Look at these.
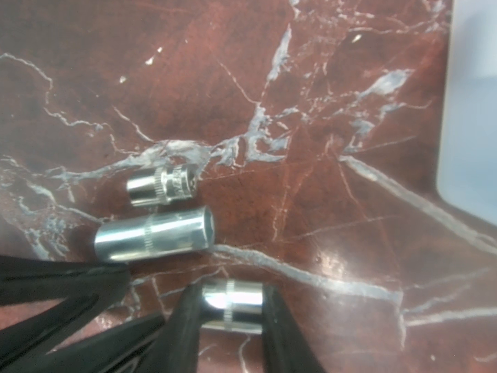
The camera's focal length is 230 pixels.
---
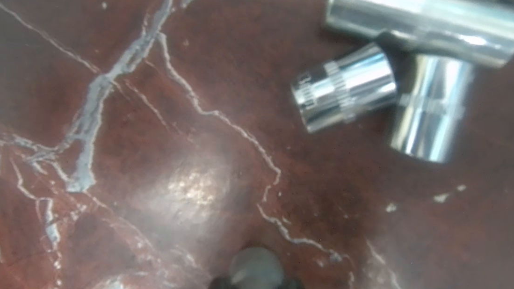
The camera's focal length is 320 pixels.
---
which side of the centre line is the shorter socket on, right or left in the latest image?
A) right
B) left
A
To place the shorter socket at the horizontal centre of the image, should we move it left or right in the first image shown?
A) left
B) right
B
